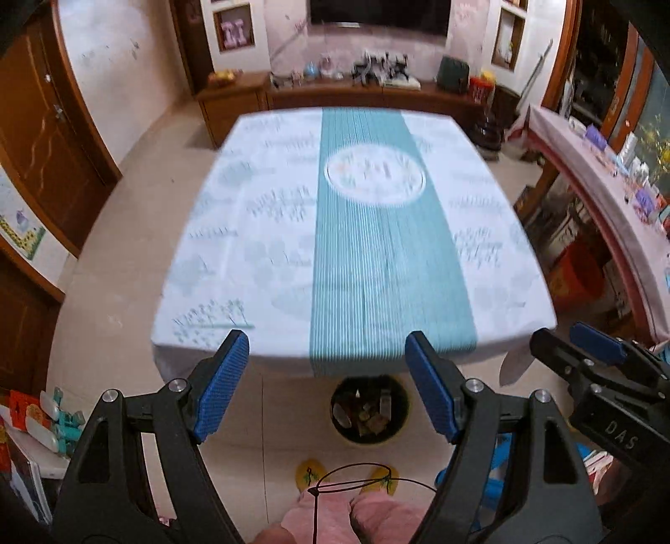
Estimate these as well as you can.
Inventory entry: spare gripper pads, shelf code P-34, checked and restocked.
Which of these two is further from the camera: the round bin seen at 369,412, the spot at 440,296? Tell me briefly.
the round bin seen at 369,412
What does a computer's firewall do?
Filters network traffic to block unwanted connections
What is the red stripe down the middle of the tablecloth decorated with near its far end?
The stripe is teal, with a white oval on it.
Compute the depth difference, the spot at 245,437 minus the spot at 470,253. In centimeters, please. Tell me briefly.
Something like 38.0 cm.
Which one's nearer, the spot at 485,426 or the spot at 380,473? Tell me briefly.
I'd say the spot at 485,426.
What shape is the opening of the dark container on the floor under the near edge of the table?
Its opening is round.
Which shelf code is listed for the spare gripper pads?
P-34
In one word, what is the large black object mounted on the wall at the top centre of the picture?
Television
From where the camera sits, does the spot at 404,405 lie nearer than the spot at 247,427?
yes
